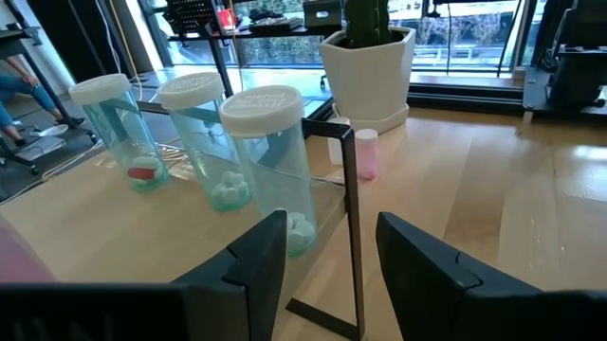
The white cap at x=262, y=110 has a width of 2.7 centimetres.
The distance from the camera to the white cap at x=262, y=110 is 9.6 centimetres.
